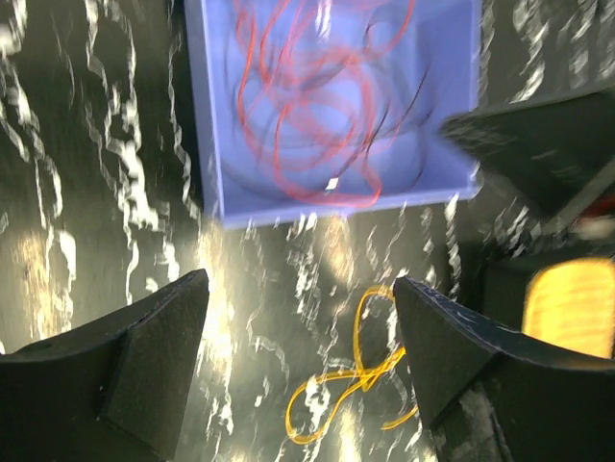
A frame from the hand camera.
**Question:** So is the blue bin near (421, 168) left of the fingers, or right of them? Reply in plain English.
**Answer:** Right for the blue bin.

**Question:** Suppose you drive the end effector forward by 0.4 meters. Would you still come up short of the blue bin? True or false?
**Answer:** False

